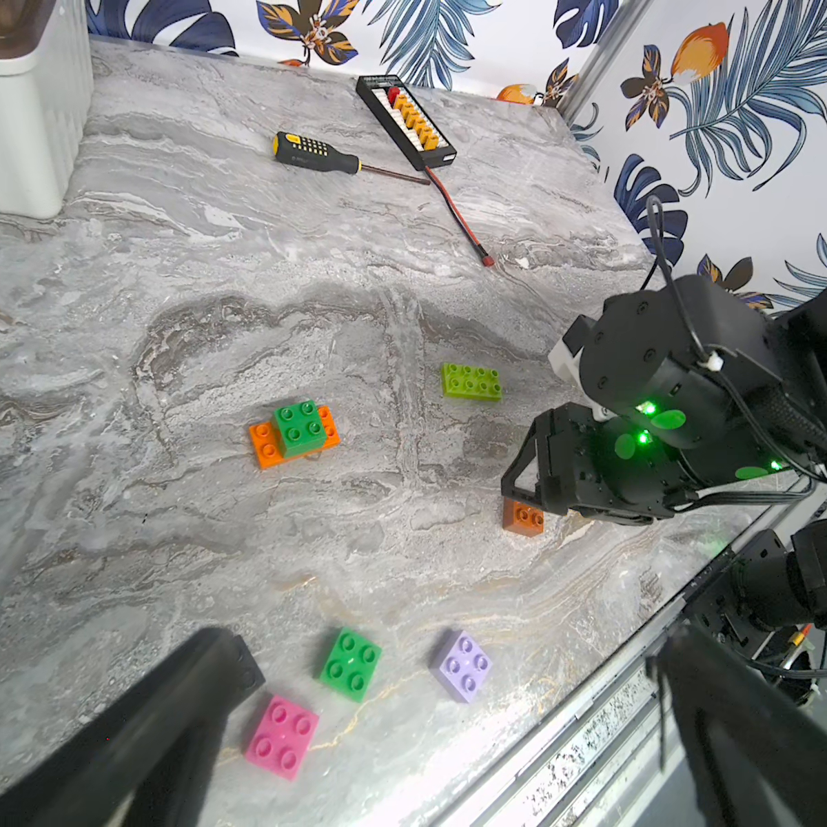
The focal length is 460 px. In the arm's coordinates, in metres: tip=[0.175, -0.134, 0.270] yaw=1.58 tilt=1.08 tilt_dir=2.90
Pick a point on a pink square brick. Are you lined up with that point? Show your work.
Pink square brick: pixel (285, 730)
Going straight down, the gripper lands at: (276, 684)
Gap right in the picture ≈ 0.008 m
Gap up in the picture ≈ -0.022 m
Picture right, in the arm's axes = (cos(yaw), sin(yaw)) = (cos(1.58), sin(1.58)) = (-0.009, 1.000)
Picture up, in the arm's axes = (-sin(yaw), cos(yaw)) = (-1.000, -0.009)
Move = gap right * picture right + gap up * picture up = 0.008 * (-0.009, 1.000) + (-0.022) * (-1.000, -0.009) = (0.022, 0.008) m
New position = tip + move = (0.175, -0.134) + (0.022, 0.008) = (0.197, -0.126) m
Length of the move = sqrt(0.022^2 + 0.008^2) = 0.023 m
Lined up (within 0.02 m)? 0.023 >= 0.02, so no
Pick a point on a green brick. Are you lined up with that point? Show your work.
Green brick: pixel (349, 667)
Going straight down, the gripper lands at: (276, 684)
Gap right in the picture ≈ 0.042 m
Gap up in the picture ≈ 0.010 m
Picture right, in the arm's axes = (cos(yaw), sin(yaw)) = (cos(1.58), sin(1.58)) = (-0.009, 1.000)
Picture up, in the arm's axes = (-sin(yaw), cos(yaw)) = (-1.000, -0.009)
Move = gap right * picture right + gap up * picture up = 0.042 * (-0.009, 1.000) + 0.010 * (-1.000, -0.009) = (-0.010, 0.042) m
New position = tip + move = (0.175, -0.134) + (-0.010, 0.042) = (0.165, -0.092) m
Length of the move = sqrt((-0.010)^2 + 0.042^2) = 0.043 m
Lined up (within 0.02 m)? 0.043 >= 0.02, so no
